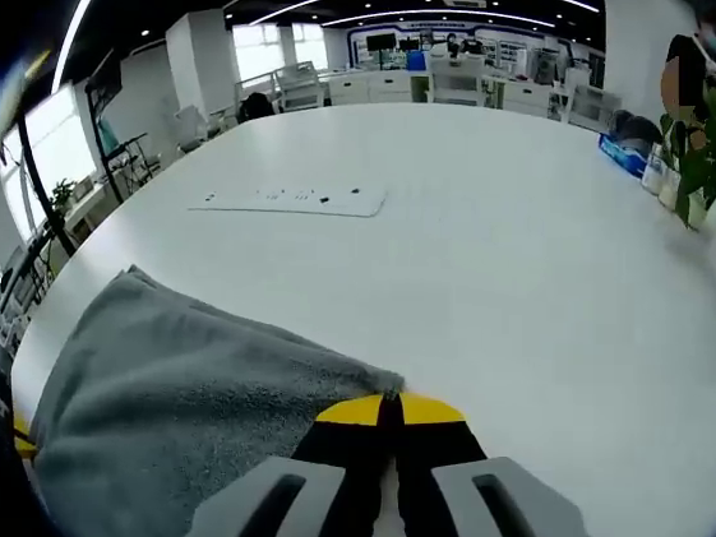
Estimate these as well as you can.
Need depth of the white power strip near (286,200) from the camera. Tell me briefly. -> About 298 mm from the camera.
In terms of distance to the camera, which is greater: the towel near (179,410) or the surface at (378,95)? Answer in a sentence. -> That's the surface at (378,95).
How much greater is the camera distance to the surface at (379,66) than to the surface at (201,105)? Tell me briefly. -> Approximately 1496 mm.
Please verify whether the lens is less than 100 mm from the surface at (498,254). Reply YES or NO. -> NO.
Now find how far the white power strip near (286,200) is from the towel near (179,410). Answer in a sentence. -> That's roughly 242 mm.
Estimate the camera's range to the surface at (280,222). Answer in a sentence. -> The depth is 265 mm.
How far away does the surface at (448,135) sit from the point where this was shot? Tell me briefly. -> Estimated at 411 mm.
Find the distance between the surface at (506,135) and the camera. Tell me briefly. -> Roughly 408 mm.
